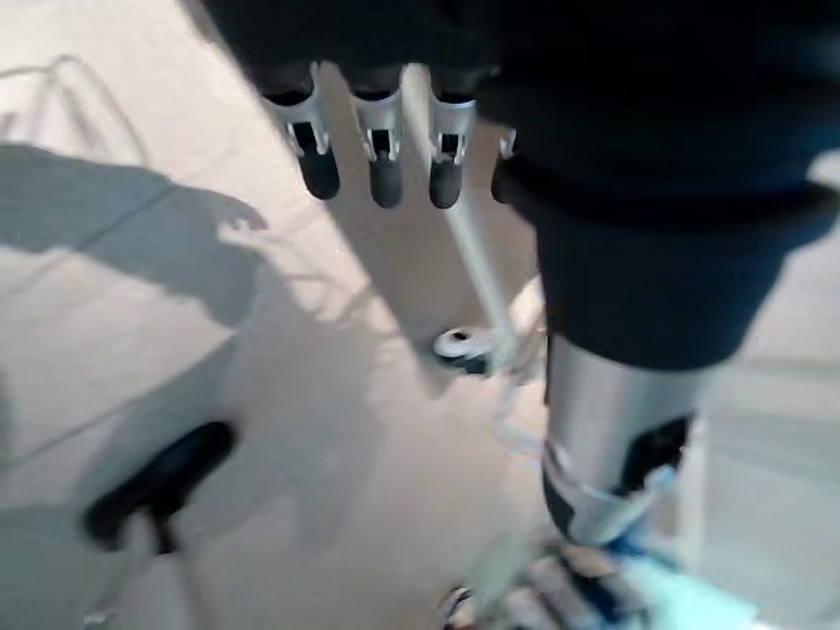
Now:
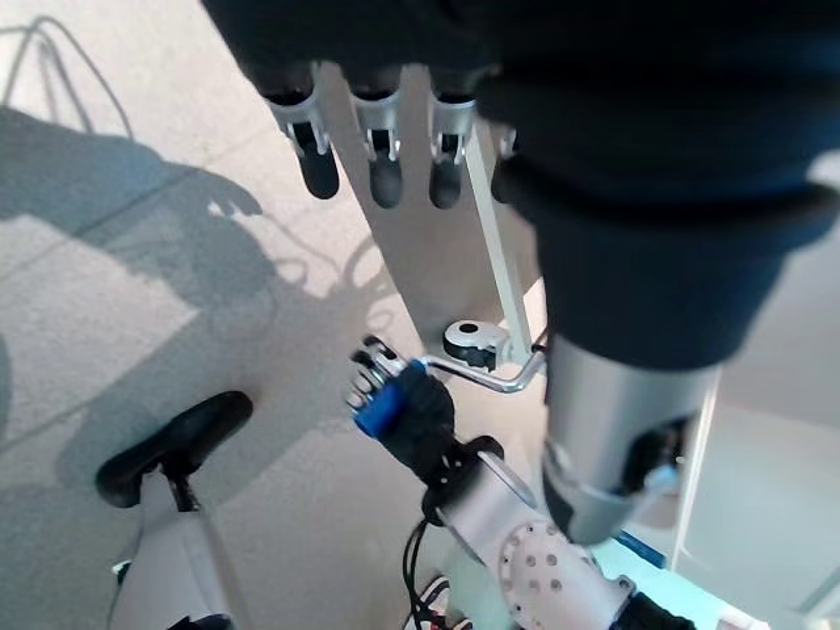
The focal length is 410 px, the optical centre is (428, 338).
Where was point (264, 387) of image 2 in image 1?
[250, 414]
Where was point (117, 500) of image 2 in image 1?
[98, 545]
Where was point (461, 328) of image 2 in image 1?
[452, 337]
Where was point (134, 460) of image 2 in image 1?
[118, 501]
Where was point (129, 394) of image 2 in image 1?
[107, 434]
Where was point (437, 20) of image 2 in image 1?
on the gripper
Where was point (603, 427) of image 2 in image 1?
on the gripper
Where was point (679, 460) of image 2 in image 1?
on the gripper
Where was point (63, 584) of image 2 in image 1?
out of view
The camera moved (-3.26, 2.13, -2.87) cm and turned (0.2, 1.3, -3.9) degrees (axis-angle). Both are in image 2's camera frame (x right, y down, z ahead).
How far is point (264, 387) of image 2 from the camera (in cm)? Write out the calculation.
In image 1: (250, 414)
Lens distortion: small
With the camera's turn undone = (250, 414) rotated by (-0.2, -1.3, 3.9) degrees = (234, 404)
Shift in x = 234 - 264 = -30 px
Pixels from centre = 234 - 428 = -194 px
Depth = (focal length · move right - pixels from centre · move ahead) / shift = (410 · (-3.26) - (-194) · (-2.87)) / (-30) = (-1336.6 - 556.78) / (-30) = -1893.38 / (-30) = 63.1 cm
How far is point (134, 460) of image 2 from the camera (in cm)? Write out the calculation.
In image 1: (118, 501)
Lens distortion: small
With the camera's turn undone = (118, 501) rotated by (-0.2, -1.3, 3.9) degrees = (92, 483)
Shift in x = 92 - 134 = -42 px
Pixels from centre = 92 - 428 = -336 px
Depth = (focal length · move right - pixels from centre · move ahead) / shift = (410 · (-3.26) - (-336) · (-2.87)) / (-42) = (-1336.6 - 964.32) / (-42) = -2300.92 / (-42) = 54.8 cm
